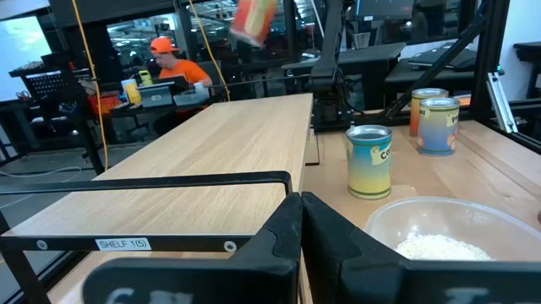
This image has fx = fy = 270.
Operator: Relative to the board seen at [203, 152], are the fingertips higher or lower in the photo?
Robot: lower
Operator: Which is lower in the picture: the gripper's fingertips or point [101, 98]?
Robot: the gripper's fingertips
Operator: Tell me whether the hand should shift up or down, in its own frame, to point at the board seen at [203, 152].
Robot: down
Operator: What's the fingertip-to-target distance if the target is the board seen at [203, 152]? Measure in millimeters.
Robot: 196 mm
